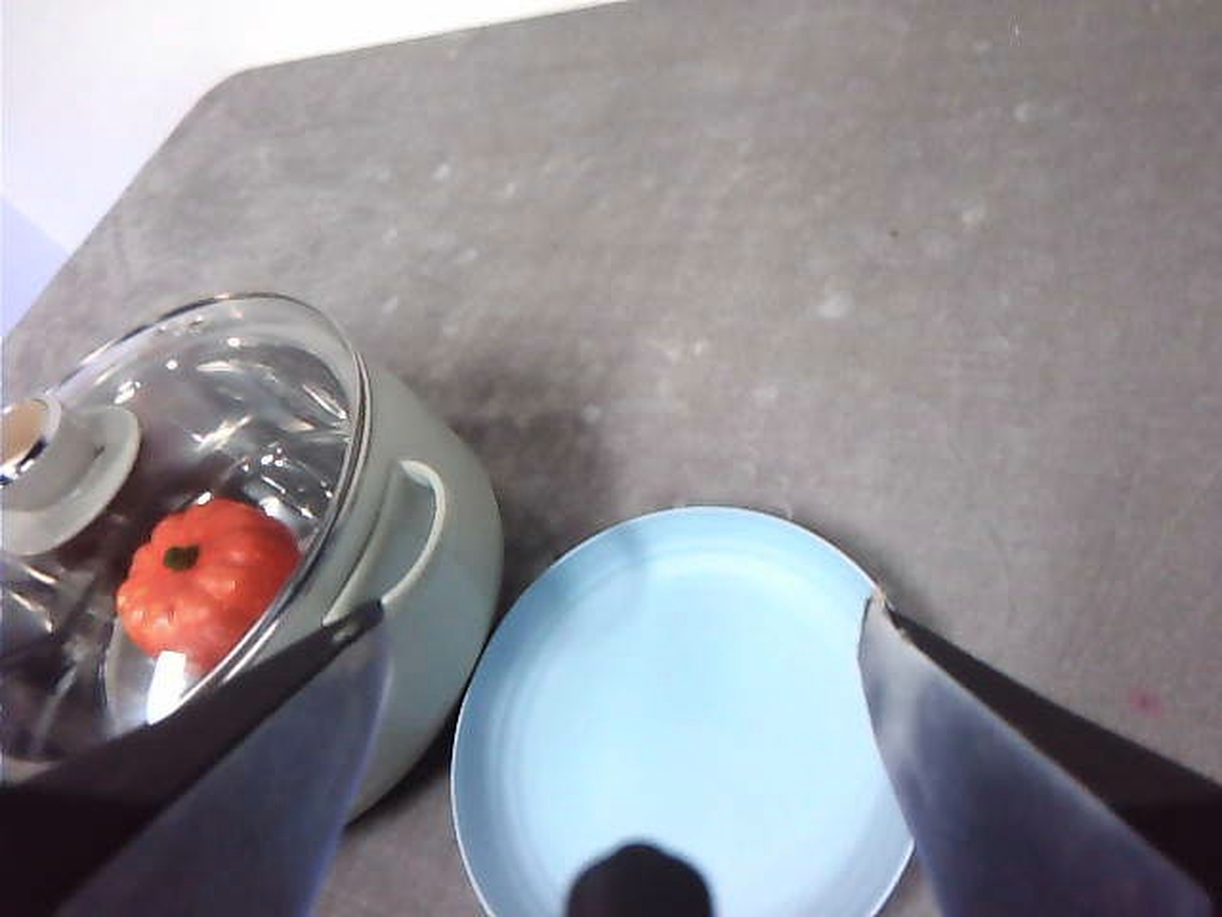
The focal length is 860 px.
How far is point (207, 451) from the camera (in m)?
0.449
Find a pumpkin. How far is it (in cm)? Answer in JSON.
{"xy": [218, 558], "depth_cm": 37.5}
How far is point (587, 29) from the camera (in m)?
0.706
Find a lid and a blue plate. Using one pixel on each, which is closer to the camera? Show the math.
Lid: at (231, 400), depth ≈ 43.8 cm
Blue plate: at (663, 698), depth ≈ 37.5 cm
Comparison: 37.5 < 43.8
Closer to the camera: blue plate
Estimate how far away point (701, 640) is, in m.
0.383
